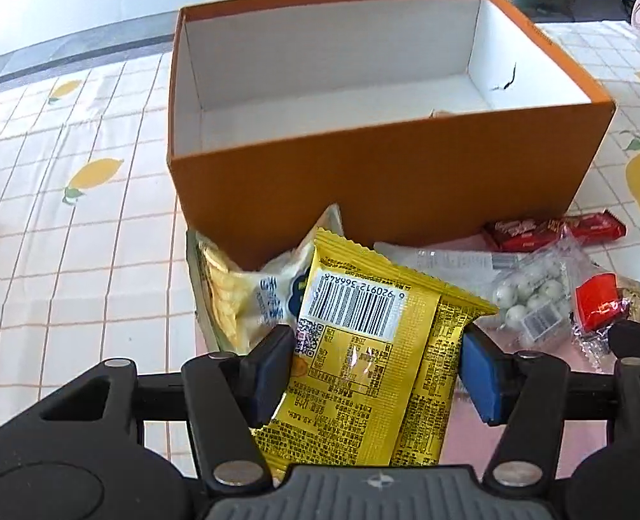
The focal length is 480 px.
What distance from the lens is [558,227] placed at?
0.326m

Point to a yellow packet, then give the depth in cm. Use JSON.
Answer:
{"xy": [371, 358], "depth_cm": 14.4}

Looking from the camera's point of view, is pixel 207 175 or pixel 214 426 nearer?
pixel 214 426

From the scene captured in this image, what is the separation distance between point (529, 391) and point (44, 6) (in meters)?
1.903

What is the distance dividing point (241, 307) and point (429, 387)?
13.7 centimetres

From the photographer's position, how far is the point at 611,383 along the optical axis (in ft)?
0.291

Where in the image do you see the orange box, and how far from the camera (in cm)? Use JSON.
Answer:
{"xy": [391, 173], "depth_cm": 27.8}

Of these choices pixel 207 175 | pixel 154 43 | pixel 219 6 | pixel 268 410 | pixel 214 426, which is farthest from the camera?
pixel 154 43

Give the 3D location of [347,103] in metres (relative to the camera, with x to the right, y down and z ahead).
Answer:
(0.025, -0.152, 0.448)

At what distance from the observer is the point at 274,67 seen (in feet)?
1.395

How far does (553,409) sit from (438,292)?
0.233 ft

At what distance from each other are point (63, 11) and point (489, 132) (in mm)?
1746

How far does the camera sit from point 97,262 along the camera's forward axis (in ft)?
1.127

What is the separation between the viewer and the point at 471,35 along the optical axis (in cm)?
43.4

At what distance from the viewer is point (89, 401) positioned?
89 mm

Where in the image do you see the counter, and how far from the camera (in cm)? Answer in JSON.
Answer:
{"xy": [59, 256], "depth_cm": 34.8}

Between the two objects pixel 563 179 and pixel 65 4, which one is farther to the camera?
pixel 65 4

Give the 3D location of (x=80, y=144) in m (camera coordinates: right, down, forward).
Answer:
(-0.246, -0.111, 0.429)

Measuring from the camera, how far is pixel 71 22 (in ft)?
4.690

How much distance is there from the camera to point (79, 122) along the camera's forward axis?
0.448m
